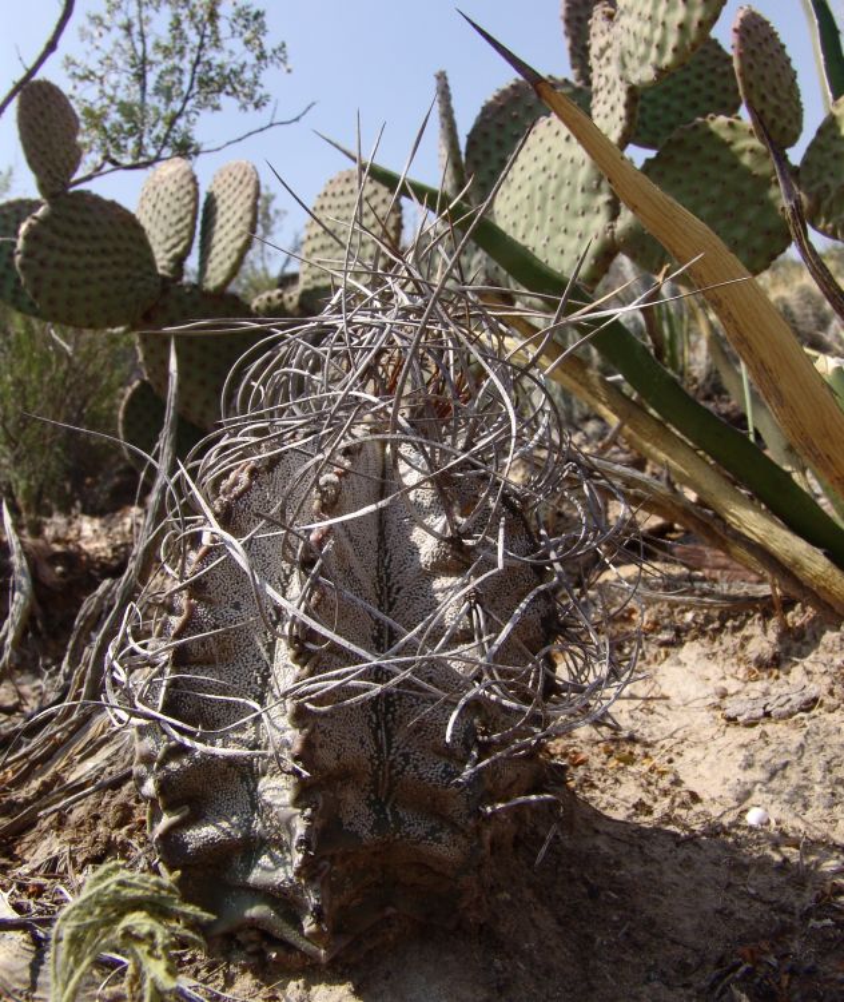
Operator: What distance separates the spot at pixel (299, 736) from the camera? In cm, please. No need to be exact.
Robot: 49 centimeters from the camera.
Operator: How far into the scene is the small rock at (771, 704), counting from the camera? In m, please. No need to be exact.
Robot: About 0.70 meters from the camera.
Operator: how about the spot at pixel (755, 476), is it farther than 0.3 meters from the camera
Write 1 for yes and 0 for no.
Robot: 1
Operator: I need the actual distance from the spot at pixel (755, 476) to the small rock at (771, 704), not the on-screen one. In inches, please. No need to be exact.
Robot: Somewhere around 4 inches.
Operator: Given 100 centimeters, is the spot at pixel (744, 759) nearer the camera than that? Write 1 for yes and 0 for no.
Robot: 1
